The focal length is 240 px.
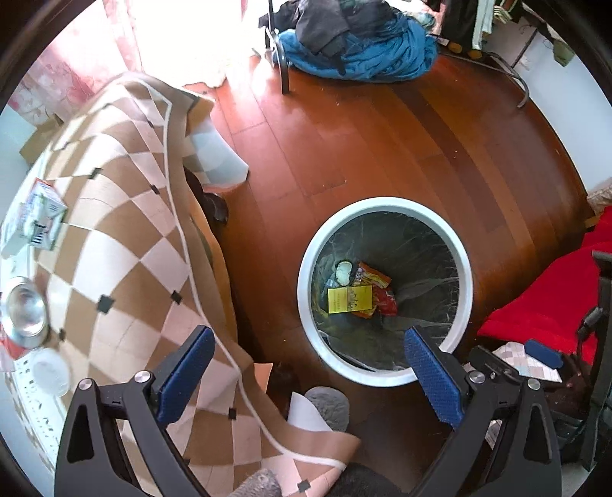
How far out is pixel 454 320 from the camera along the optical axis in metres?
0.281

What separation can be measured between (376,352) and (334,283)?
22.2 cm

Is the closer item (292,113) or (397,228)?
(397,228)

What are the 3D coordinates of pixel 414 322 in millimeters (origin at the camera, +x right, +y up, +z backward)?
(193, -114, -382)

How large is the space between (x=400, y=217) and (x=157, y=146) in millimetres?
352

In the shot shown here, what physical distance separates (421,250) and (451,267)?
0.217 feet

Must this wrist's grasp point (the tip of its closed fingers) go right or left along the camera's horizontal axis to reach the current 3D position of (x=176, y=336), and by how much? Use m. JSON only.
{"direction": "left", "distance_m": 0.103}

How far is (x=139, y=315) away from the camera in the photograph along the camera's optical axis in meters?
0.129

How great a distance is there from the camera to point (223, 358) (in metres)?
0.201

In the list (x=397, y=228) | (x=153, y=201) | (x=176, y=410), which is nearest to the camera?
(x=176, y=410)

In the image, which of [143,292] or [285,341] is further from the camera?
[285,341]

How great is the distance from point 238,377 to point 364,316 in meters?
0.363

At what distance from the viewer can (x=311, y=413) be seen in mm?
305

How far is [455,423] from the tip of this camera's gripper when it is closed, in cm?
9.5

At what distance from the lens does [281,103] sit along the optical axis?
25.95 inches

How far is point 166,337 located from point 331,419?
0.443m

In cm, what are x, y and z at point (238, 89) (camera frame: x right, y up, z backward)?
(-25.8, 63.3, -68.2)

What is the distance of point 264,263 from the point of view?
56.5cm

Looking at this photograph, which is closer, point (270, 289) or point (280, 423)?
point (280, 423)

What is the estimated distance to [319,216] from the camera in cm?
58.5

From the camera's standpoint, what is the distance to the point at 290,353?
1.728 feet

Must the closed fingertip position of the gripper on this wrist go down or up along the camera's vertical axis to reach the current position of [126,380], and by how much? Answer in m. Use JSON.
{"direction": "down", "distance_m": 0.045}

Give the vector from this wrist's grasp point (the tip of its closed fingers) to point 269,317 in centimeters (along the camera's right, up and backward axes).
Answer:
(-9.0, -10.3, -41.2)

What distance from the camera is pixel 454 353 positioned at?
0.515m

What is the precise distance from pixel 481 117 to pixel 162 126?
44.38 inches

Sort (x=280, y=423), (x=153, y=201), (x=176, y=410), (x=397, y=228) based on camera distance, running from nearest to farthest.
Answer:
(x=176, y=410), (x=153, y=201), (x=280, y=423), (x=397, y=228)

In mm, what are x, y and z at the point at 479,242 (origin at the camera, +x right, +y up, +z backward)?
(515, 50, -569)
